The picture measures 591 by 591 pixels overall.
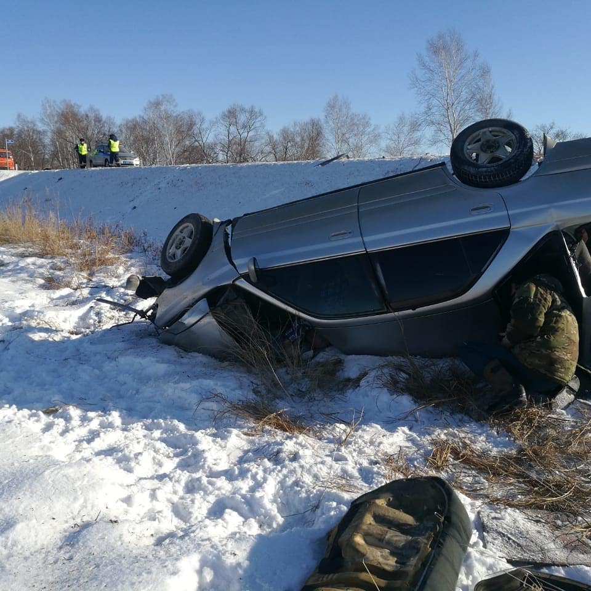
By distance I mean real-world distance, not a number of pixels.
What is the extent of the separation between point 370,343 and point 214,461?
1540mm

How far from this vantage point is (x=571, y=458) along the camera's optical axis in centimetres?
277

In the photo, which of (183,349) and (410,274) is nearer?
(410,274)

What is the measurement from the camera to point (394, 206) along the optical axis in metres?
3.58

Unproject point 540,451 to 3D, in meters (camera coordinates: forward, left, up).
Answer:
(2.78, -1.41, -0.90)

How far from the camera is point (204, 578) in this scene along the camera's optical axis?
1888mm

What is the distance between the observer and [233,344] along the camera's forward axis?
13.4 ft

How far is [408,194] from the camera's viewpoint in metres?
3.60

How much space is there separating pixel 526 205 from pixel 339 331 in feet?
5.19

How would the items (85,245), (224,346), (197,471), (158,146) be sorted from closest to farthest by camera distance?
(197,471) → (224,346) → (85,245) → (158,146)

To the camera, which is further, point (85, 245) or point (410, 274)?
point (85, 245)

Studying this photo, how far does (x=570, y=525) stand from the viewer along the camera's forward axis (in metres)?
2.28

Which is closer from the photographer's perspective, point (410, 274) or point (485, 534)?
point (485, 534)

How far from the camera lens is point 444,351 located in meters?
3.58

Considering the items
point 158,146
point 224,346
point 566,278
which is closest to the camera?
point 566,278

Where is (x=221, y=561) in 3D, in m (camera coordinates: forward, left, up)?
(1.96, 0.30, -1.08)

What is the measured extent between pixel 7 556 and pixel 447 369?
2827mm

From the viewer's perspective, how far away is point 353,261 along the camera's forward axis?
142 inches

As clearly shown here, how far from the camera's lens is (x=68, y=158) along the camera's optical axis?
48.8m

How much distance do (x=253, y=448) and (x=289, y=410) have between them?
0.56 meters

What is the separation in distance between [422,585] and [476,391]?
5.83ft

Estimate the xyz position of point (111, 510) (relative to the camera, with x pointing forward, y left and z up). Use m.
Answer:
(2.29, 0.87, -1.02)

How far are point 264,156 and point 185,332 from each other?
39.4m
